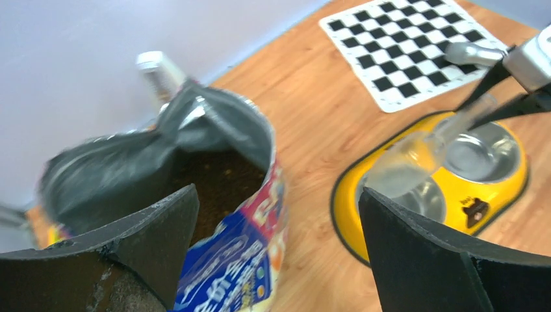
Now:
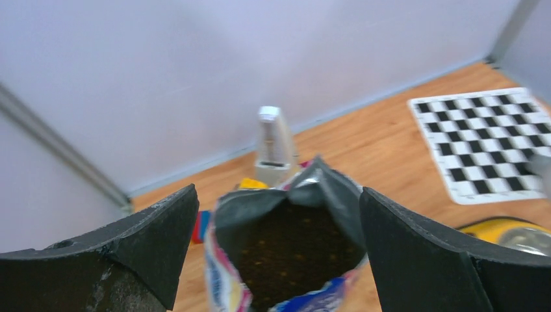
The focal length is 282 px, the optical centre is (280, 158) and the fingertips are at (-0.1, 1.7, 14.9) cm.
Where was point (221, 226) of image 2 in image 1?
[83, 200]
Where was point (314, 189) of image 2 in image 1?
[205, 126]
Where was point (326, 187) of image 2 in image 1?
[217, 118]
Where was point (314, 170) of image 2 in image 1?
[193, 100]
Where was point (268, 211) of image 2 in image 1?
[158, 168]
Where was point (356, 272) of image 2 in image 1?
[264, 200]
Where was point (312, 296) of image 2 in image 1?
[205, 248]
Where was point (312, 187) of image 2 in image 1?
[202, 123]
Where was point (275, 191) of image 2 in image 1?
[143, 136]
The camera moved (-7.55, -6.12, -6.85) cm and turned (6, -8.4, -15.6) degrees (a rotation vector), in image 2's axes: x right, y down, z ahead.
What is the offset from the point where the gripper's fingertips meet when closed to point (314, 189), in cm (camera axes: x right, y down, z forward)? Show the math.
Match in image 1: (205, 126)
Lens distortion: small
Without the rotation = (205, 126) rotated by (-6, 8.4, 15.6) degrees = (255, 143)
Disparity in x = 255 - 314 = -59 px
Pixels from centre = 255 - 280 = -25 px
Depth = (focal length × move right - pixels from centre × move ahead) / disparity = (282 × (-7.55) - (-25) × (-6.85)) / (-59) = (-2129.1 - 171.25) / (-59) = -2300.35 / (-59) = 39.0 cm
Right of the camera = (x - centre x) × depth / focal length = (314 - 280) × 39.0 / 282 = 4.7 cm
Down from the camera = (y - centre y) × depth / focal length = (189 - 158) × 39.0 / 282 = 4.3 cm
Offset = (right, down, depth) - fingertips = (4.7, 4.3, 39.0) - (-0.1, 1.7, 14.9) = (4.8, 2.6, 24.1) cm
If I closed now, would that point be between the fingertips? no
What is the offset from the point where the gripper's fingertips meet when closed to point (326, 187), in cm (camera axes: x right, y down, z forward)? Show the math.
Match in image 1: (217, 118)
Lens distortion: small
Without the rotation = (217, 118) rotated by (-6, 8.4, 15.6) degrees = (268, 139)
Disparity in x = 268 - 326 = -58 px
Pixels from centre = 268 - 280 = -12 px
Depth = (focal length × move right - pixels from centre × move ahead) / disparity = (282 × (-7.55) - (-12) × (-6.85)) / (-58) = (-2129.1 - 82.2) / (-58) = -2211.3 / (-58) = 38.1 cm
Right of the camera = (x - centre x) × depth / focal length = (326 - 280) × 38.1 / 282 = 6.2 cm
Down from the camera = (y - centre y) × depth / focal length = (187 - 158) × 38.1 / 282 = 3.9 cm
Offset = (right, down, depth) - fingertips = (6.2, 3.9, 38.1) - (-0.1, 1.7, 14.9) = (6.3, 2.2, 23.2) cm
If I closed now, would that point be between the fingertips? no
